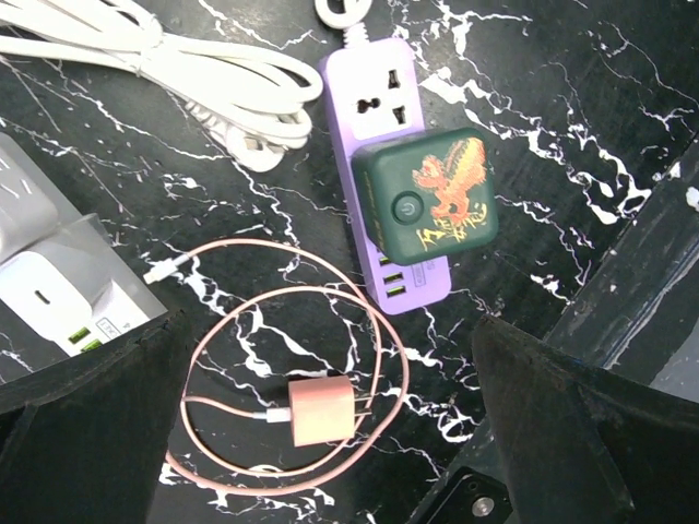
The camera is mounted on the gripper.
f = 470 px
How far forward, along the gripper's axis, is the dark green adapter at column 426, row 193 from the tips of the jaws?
Approx. 8.2cm
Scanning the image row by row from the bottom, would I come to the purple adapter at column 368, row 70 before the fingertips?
No
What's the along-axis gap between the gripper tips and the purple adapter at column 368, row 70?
Approx. 16.0cm
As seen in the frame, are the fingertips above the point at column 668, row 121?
No
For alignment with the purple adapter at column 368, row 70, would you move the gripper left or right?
Right
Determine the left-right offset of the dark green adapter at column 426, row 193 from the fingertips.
Right: 4.3cm
